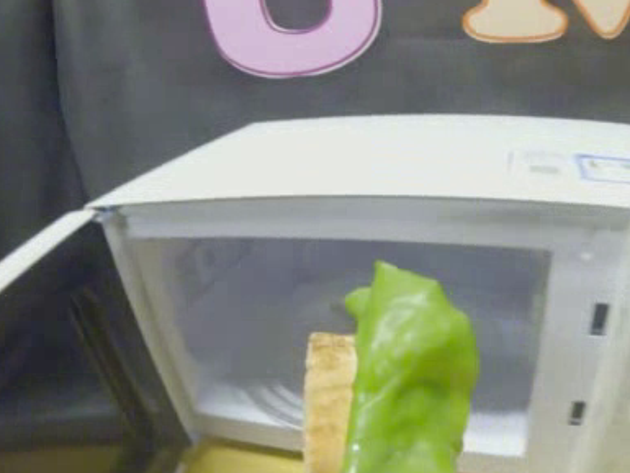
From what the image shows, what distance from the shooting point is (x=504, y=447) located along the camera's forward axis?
0.335 meters

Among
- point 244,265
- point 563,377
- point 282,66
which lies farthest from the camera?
point 282,66

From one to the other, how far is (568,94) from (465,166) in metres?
0.366

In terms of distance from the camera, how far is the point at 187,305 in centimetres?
39.9

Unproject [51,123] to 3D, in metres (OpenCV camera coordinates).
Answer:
(-0.492, -0.264, 0.880)

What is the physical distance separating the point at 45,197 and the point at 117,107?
0.248m

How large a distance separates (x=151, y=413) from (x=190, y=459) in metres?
0.087

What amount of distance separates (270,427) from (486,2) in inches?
22.70

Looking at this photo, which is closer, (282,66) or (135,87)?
(282,66)

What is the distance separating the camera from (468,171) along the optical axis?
0.302m

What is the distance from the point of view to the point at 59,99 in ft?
2.873

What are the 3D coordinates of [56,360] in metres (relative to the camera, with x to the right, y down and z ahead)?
(-0.154, 0.074, 0.275)

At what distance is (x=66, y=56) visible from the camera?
814 mm

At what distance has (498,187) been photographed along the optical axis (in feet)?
0.881

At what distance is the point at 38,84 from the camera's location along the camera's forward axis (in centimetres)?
82.8

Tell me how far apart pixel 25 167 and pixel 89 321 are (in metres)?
0.707

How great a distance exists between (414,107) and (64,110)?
2.060 ft

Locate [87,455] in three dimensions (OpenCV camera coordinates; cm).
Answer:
(-15.2, 14.9, 28.8)

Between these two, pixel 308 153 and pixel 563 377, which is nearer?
pixel 563 377

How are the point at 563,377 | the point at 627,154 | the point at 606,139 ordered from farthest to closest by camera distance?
the point at 606,139 → the point at 627,154 → the point at 563,377

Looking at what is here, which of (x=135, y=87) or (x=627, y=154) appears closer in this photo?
(x=627, y=154)

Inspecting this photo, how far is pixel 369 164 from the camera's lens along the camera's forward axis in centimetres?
33.7

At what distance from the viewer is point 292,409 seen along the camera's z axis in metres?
0.398
